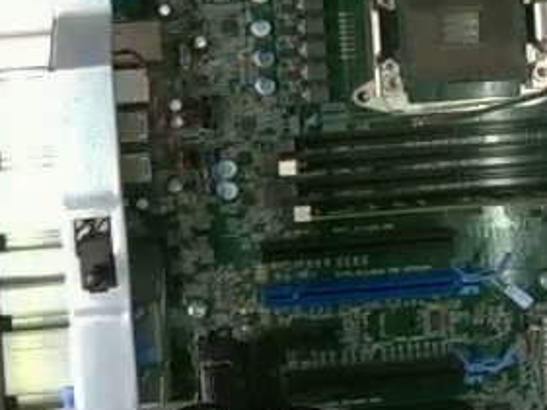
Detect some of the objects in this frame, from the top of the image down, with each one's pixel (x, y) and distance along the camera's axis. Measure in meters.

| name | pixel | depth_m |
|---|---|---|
| black RAM slot | [333, 243] | 0.344 |
| blue PCIe slot | [438, 282] | 0.351 |
| black RAM slot | [405, 381] | 0.353 |

